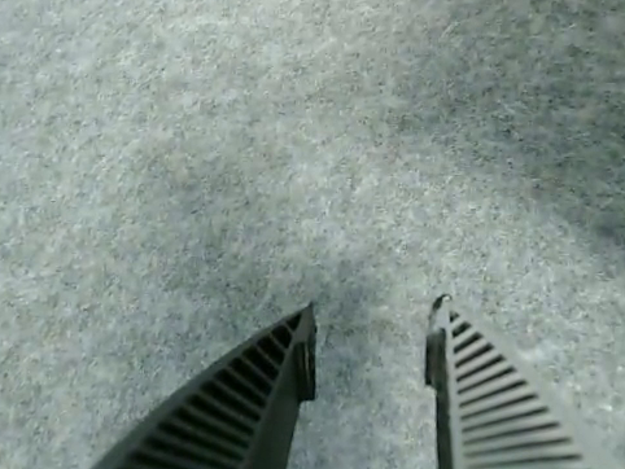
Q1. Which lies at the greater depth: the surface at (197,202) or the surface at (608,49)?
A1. surface at (197,202)

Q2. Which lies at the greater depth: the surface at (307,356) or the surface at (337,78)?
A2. surface at (337,78)

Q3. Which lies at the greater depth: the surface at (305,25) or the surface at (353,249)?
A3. surface at (305,25)

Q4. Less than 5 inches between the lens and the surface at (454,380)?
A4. yes

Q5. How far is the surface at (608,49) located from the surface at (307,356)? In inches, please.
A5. 5.6

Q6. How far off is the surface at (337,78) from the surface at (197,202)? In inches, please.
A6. 2.8

